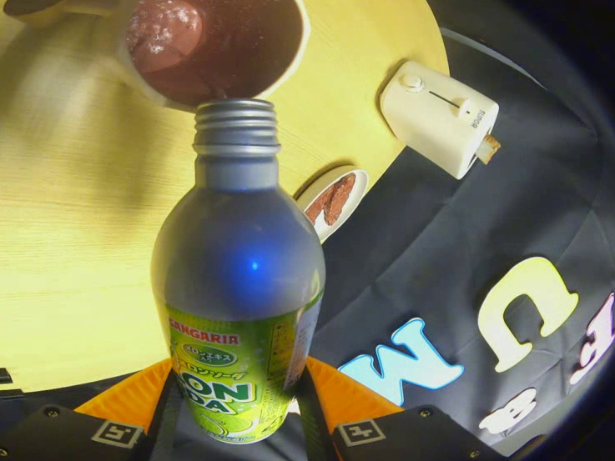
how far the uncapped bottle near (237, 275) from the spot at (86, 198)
22.1 centimetres
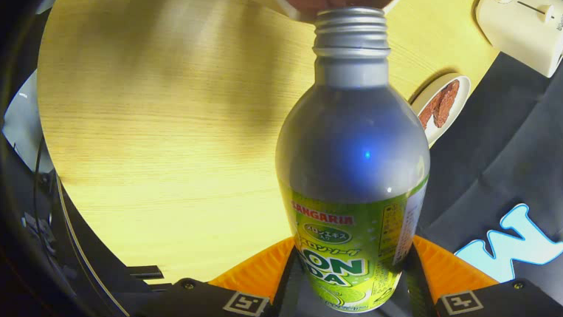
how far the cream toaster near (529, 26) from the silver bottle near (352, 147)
38.5 centimetres
